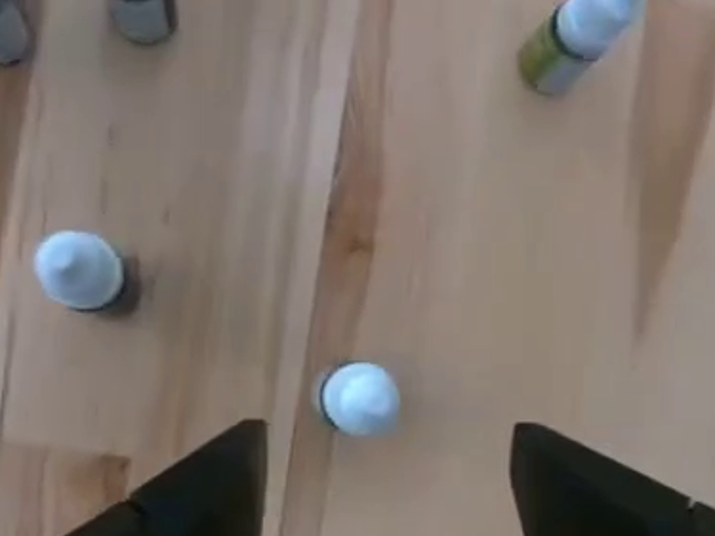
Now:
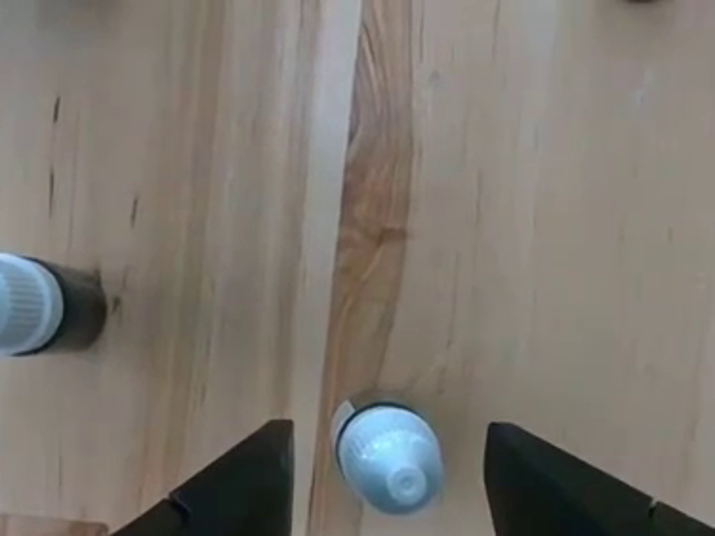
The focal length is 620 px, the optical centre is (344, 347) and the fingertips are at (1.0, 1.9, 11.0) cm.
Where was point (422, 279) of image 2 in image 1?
[384, 279]
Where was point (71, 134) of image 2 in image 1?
[122, 153]
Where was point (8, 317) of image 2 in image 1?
[95, 278]
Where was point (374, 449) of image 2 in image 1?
[355, 386]
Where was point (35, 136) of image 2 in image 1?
[92, 152]
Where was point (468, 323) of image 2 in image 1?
[417, 315]
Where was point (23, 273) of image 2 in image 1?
[104, 249]
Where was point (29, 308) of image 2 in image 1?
[107, 273]
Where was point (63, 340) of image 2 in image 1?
[116, 304]
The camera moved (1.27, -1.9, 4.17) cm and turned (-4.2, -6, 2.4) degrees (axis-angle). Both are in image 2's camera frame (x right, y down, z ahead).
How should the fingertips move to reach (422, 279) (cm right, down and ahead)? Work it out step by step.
Same point in image 1: (384, 279)
Lens distortion: small
With the camera's turn undone = (384, 279) rotated by (4.2, 6, -2.4) degrees = (447, 228)
Shift in y = 228 - 279 = -51 px
Pixels from centre = 228 - 347 = -119 px
Depth = (focal length · move down - pixels from centre · move ahead) / shift = (620 · (-1.9) - (-119) · 4.17) / (-51) = (-1178 - (-496.23)) / (-51) = -681.77 / (-51) = 13.4 cm
Right of the camera = (x - centre x) · depth / focal length = (422 - 344) · 13.4 / 620 = 1.7 cm
Down from the camera = (y - centre y) · depth / focal length = (279 - 347) · 13.4 / 620 = -1.5 cm
Offset = (right, down, depth) - fingertips = (1.7, -1.5, 13.4) - (1.0, 1.9, 11.0) = (0.7, -3.4, 2.4) cm
If I closed now, would that point be between the fingertips? no
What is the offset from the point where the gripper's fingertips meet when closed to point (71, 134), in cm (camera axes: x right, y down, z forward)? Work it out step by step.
Same point in image 1: (122, 153)
Lens distortion: small
With the camera's turn undone = (122, 153) rotated by (4.2, 6, -2.4) degrees = (180, 117)
Shift in x = 180 - 71 = 109 px
Pixels from centre = 180 - 344 = -164 px
Depth = (focal length · move right - pixels from centre · move ahead) / shift = (620 · 1.27 - (-164) · 4.17) / 109 = (787.4 - (-683.88)) / 109 = 1471.28 / 109 = 13.5 cm
Right of the camera = (x - centre x) · depth / focal length = (71 - 344) · 13.5 / 620 = -5.9 cm
Down from the camera = (y - centre y) · depth / focal length = (134 - 347) · 13.5 / 620 = -4.6 cm
Offset = (right, down, depth) - fingertips = (-5.9, -4.6, 13.5) - (1.0, 1.9, 11.0) = (-6.9, -6.5, 2.5) cm
If I closed now, would that point be between the fingertips? no
